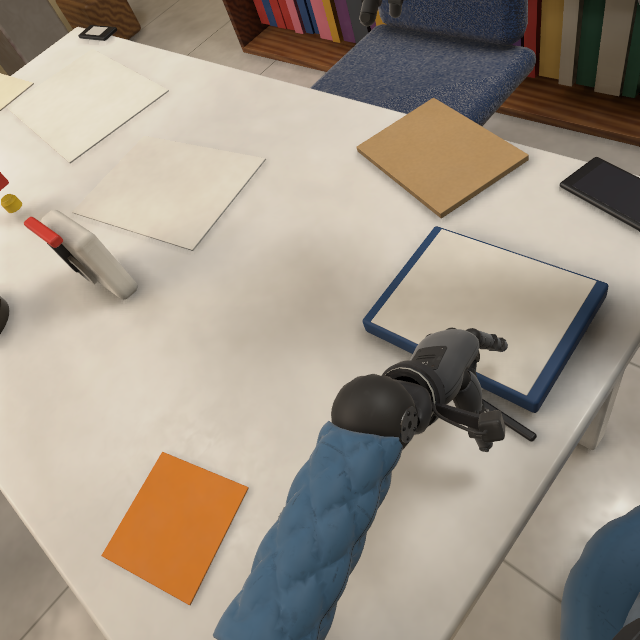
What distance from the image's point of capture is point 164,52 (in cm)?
151.1

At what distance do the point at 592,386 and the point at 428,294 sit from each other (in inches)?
9.36

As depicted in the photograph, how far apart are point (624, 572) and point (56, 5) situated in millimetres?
4325

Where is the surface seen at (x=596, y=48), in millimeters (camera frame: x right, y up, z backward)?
(930, 913, -1889)

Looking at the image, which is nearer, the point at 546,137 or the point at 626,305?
the point at 626,305

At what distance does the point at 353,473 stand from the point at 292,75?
2.690 metres

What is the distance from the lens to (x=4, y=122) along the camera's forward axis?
5.042ft

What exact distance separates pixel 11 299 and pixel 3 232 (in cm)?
22.8

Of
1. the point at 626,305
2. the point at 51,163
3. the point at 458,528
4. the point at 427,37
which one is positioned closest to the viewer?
the point at 458,528

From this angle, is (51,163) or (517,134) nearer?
(51,163)

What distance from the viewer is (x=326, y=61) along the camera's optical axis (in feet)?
8.794

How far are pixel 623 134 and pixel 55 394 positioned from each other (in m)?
1.918

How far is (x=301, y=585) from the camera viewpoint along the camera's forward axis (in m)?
0.376

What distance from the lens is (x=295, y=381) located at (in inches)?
31.59

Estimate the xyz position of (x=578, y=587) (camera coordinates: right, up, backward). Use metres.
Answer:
(0.501, -0.519, -1.089)

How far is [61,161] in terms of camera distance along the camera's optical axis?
1334mm

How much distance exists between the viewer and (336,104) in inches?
45.62

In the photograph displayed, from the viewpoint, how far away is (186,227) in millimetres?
1059

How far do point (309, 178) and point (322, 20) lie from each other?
1935 mm

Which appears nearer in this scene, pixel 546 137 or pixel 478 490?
pixel 478 490

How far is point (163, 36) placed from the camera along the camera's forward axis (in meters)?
3.414

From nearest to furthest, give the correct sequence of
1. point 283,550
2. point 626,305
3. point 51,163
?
point 283,550 < point 626,305 < point 51,163

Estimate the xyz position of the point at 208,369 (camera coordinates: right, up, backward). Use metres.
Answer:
(-0.170, -0.076, -0.858)
